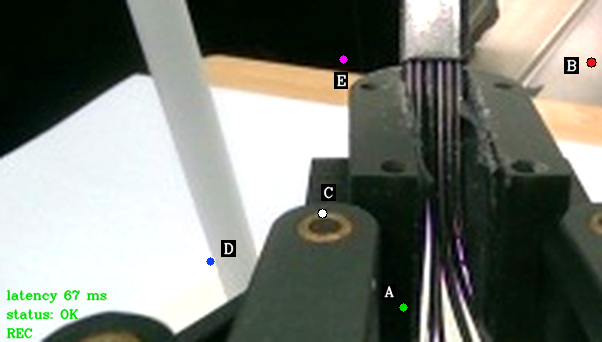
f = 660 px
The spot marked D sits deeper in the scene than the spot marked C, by 34.9cm.
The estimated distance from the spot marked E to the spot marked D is 124.2cm.
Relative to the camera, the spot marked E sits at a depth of 161.2cm.
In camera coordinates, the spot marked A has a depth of 8.3cm.
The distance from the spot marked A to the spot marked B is 203.3cm.
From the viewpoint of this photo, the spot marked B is 188.8cm away.
